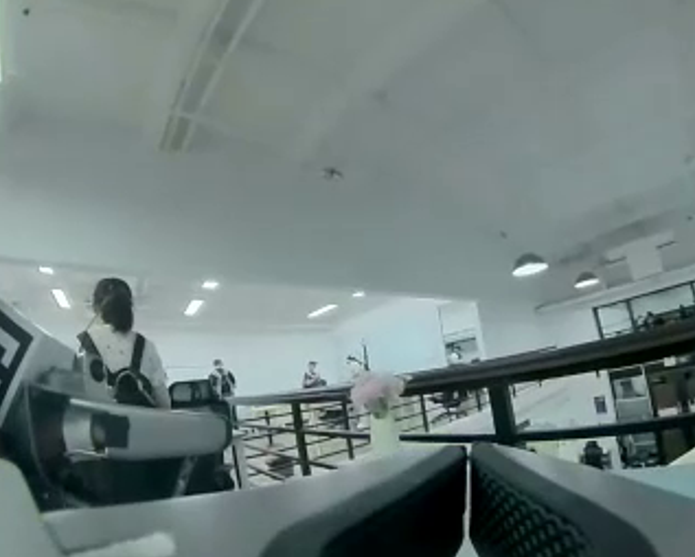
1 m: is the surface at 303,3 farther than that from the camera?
Yep

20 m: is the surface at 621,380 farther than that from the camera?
Nope

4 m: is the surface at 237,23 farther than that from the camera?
Nope

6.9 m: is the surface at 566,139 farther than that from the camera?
Nope

